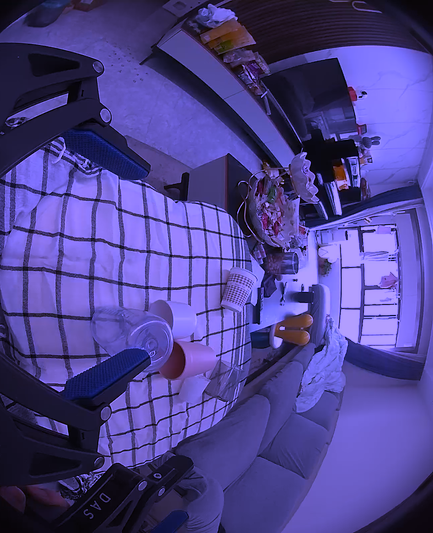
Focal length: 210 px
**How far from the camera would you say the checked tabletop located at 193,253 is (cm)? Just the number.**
42.3

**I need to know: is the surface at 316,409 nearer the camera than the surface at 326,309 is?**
yep

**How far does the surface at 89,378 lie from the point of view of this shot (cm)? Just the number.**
6.8

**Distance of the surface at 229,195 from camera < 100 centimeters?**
yep

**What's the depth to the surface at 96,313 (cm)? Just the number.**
25.5

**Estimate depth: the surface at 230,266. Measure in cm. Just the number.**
52.4

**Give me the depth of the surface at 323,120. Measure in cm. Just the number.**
146.2

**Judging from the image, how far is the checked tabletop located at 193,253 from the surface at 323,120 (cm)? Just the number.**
218.6

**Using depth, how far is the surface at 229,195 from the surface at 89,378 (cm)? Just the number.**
70.8

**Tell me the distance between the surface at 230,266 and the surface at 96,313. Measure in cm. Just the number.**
35.2

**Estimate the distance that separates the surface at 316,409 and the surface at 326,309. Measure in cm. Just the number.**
129.6

